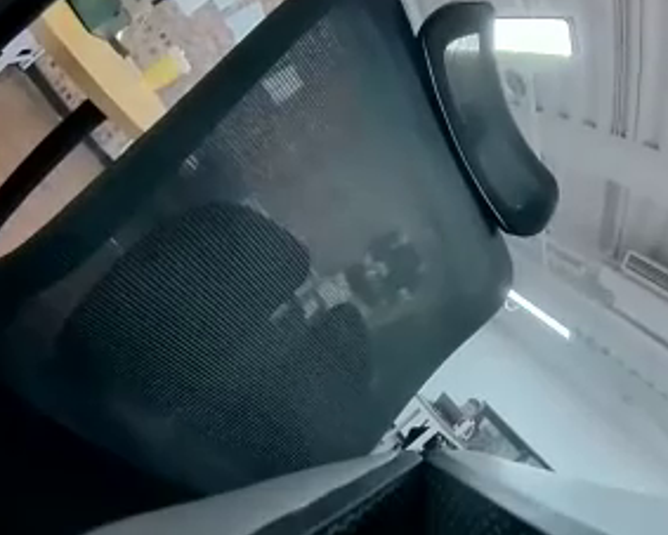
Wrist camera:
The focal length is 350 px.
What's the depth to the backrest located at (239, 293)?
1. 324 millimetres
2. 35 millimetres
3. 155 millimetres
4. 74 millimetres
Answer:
1
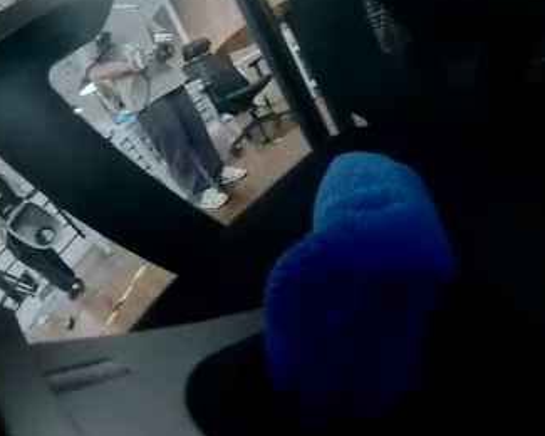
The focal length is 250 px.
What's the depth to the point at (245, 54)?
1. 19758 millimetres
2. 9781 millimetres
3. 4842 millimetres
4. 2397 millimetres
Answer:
4
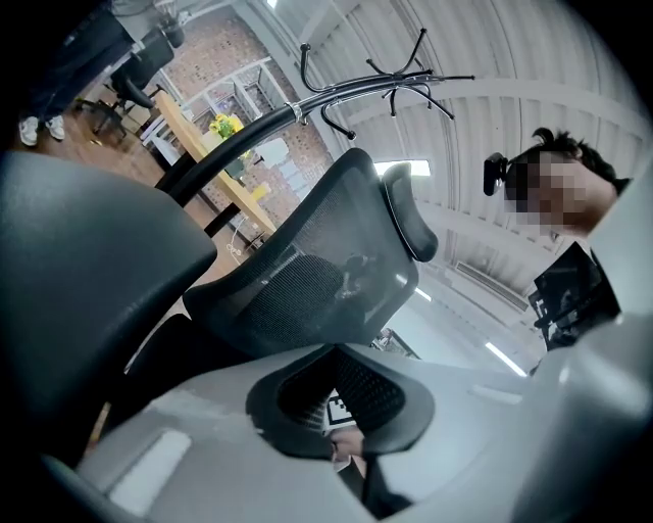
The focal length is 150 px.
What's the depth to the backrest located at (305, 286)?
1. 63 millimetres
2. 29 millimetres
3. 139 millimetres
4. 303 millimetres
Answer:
4
